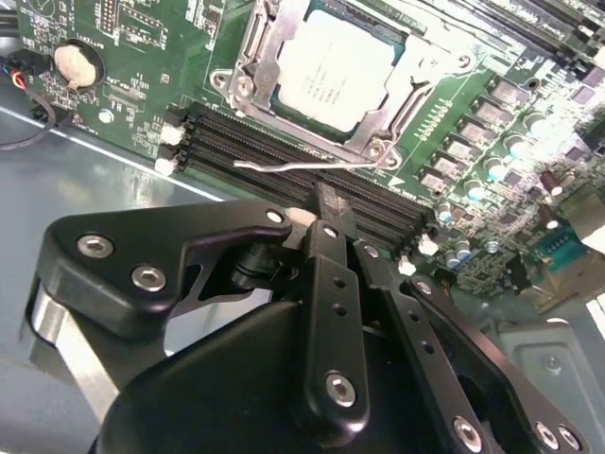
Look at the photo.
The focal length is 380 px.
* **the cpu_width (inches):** 1.9
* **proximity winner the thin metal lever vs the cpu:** cpu
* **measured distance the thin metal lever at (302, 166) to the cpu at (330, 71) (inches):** 2.2
